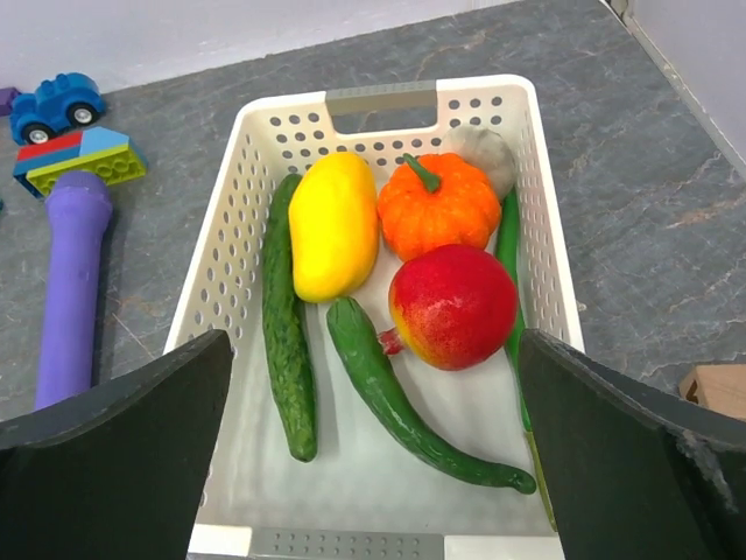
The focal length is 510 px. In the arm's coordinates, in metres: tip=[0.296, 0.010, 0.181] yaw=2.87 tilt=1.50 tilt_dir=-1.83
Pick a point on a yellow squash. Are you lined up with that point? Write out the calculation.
Yellow squash: pixel (331, 228)
Where the gripper would land if lowered straight down: (423, 478)
Error right in the image ≈ -0.048 m
Error up in the image ≈ 0.147 m
Image right, in the arm's axes = (cos(yaw), sin(yaw)) = (cos(2.87), sin(2.87)) = (-0.963, 0.268)
Image up, in the arm's axes = (-sin(yaw), cos(yaw)) = (-0.268, -0.963)
Move = error right × image right + error up × image up = -0.048 × (-0.963, 0.268) + 0.147 × (-0.268, -0.963) = (0.007, -0.154) m
Goal = tip + move = (0.296, 0.010) + (0.007, -0.154) = (0.303, -0.144) m
Length of the move = √(0.007² + (-0.154)²) = 0.154 m
Lined up (within 0.02 m)? 0.154 ≥ 0.02, so no
